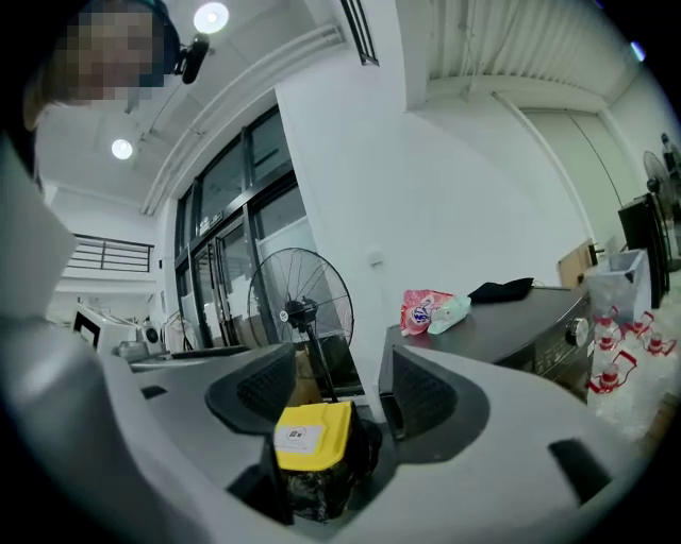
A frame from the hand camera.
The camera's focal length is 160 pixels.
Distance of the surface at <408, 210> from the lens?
104.3 centimeters.
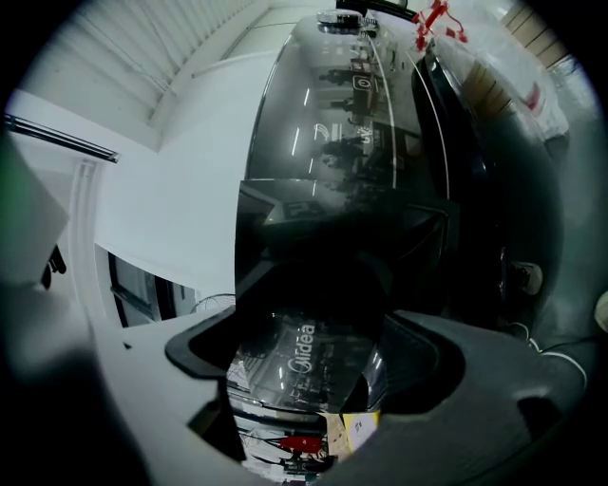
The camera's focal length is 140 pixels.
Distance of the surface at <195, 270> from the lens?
88.0 centimeters.
